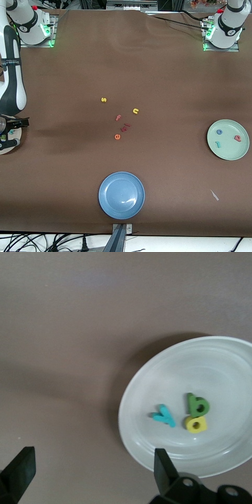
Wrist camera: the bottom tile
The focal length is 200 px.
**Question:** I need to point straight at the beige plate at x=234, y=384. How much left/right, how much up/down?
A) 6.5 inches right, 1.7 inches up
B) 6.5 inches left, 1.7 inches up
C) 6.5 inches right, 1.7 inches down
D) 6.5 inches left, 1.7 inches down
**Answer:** A) 6.5 inches right, 1.7 inches up

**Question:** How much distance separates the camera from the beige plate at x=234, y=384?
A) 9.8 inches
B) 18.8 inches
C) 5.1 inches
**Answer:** A) 9.8 inches

